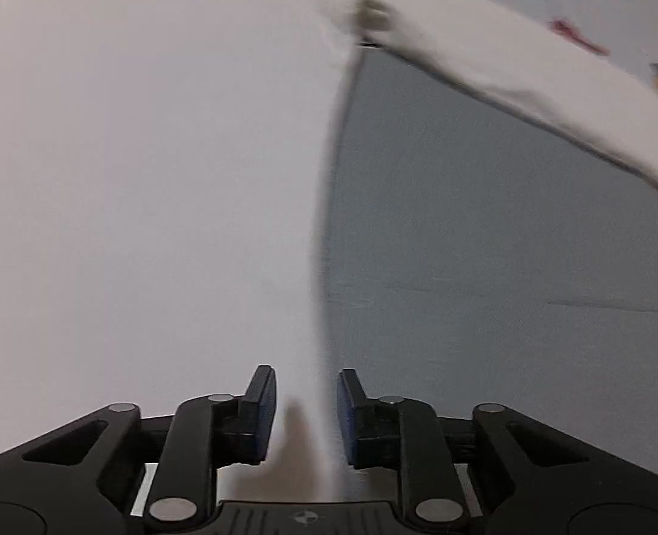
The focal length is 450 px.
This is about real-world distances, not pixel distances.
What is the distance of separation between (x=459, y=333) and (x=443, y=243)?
5.6 centimetres

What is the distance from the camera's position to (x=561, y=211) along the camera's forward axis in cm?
28.3

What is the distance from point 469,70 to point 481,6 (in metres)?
0.112

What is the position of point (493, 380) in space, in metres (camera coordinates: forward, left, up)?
(0.234, -0.091, -0.062)

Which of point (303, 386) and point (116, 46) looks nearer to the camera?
point (303, 386)

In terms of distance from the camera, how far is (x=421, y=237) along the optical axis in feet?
0.872

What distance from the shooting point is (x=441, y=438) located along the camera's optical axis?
0.264ft

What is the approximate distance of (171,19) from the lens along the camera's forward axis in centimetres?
33.6

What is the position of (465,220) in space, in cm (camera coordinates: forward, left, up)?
(27.3, -8.5, 2.9)

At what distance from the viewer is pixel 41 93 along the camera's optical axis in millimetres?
291

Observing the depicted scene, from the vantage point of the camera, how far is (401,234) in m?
0.265

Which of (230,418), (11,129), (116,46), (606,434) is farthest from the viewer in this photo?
(116,46)

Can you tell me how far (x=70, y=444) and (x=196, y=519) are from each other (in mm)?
36

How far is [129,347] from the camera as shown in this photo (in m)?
0.225

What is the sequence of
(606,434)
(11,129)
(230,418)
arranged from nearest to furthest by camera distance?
(230,418), (606,434), (11,129)

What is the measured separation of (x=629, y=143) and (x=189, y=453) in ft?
1.322

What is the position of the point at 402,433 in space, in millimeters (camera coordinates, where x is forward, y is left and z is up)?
(83, -15, -32)

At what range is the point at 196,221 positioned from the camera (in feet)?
0.836

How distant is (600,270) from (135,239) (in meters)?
0.298

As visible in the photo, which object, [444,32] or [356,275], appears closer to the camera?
[356,275]

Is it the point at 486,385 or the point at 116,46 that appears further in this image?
the point at 116,46

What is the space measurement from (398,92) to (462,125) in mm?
52

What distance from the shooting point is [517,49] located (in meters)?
0.350
